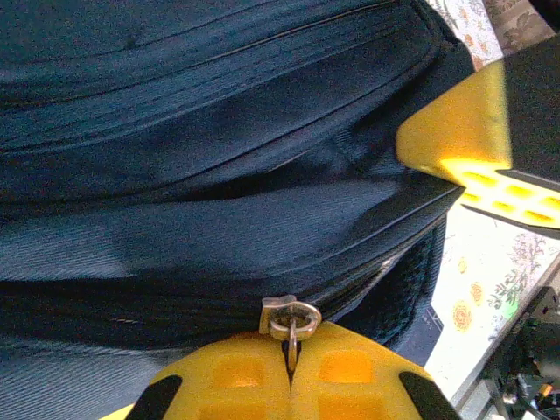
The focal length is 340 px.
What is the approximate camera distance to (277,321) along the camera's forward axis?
79 millimetres

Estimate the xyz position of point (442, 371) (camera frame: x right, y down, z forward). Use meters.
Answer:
(0.155, 0.157, 0.329)

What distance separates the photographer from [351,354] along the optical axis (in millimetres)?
72

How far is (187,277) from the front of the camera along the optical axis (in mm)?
75

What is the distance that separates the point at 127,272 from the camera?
73mm

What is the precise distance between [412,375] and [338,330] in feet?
0.07

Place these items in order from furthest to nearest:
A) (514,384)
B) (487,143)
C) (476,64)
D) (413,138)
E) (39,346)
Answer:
(476,64) > (514,384) > (413,138) > (487,143) > (39,346)

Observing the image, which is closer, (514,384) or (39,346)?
(39,346)

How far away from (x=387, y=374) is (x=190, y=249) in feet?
0.16

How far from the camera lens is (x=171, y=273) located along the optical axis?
75mm

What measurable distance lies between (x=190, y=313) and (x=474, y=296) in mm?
393

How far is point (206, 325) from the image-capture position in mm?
75

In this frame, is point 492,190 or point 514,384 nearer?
point 492,190

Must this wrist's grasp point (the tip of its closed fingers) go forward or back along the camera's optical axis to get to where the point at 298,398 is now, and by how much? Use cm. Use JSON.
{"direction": "back", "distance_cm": 3.6}

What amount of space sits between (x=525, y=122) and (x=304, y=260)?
75 mm

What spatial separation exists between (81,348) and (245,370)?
0.03m

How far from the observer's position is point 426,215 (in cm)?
10.9

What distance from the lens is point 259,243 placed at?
0.268 ft

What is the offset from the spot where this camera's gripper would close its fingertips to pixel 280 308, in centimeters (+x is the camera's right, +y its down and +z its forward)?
(-0.2, -1.3, -1.8)

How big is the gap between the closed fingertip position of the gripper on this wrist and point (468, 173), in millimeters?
74

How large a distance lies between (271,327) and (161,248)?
0.099ft

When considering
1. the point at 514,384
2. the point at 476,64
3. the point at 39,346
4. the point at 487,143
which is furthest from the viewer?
the point at 476,64

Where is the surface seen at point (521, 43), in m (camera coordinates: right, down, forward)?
(0.400, -0.281, 0.567)

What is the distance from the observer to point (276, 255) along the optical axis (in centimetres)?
8.1

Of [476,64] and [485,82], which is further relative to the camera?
[476,64]

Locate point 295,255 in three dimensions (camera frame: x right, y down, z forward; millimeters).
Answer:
(3, 11, 82)

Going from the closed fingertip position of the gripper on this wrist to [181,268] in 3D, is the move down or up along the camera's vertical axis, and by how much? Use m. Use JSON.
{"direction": "up", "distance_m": 0.022}
